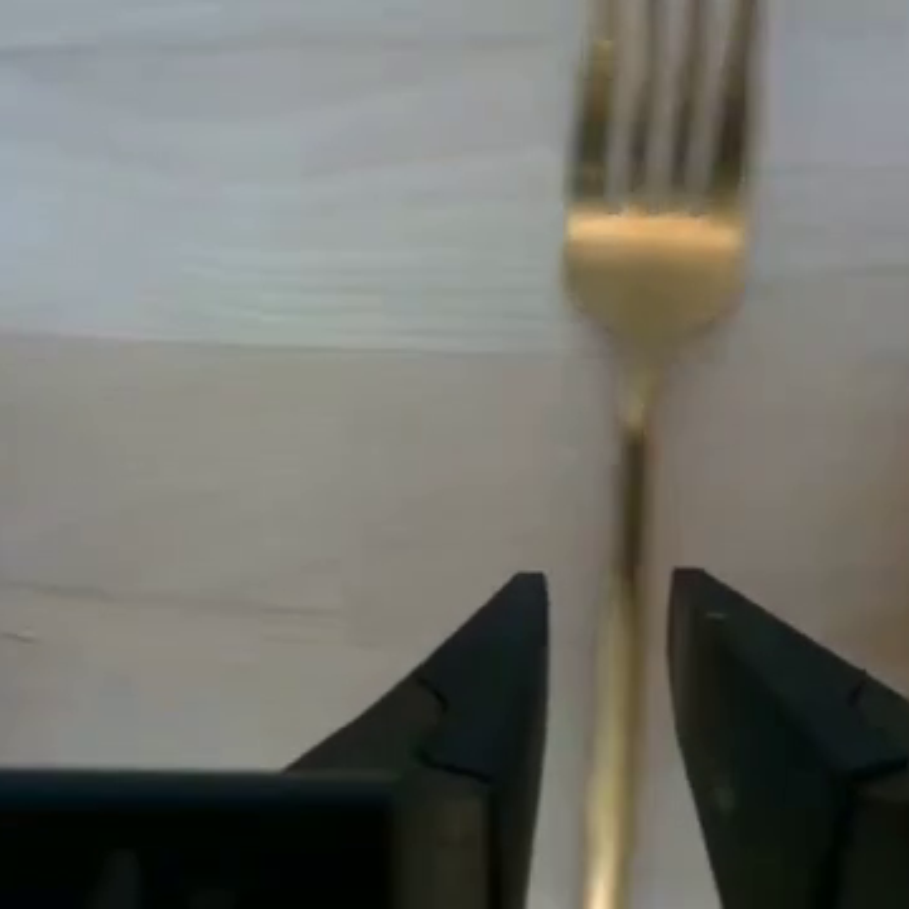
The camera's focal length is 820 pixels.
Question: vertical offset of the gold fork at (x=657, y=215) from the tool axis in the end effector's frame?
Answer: up 4.9 cm

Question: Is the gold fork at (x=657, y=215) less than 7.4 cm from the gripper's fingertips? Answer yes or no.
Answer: yes

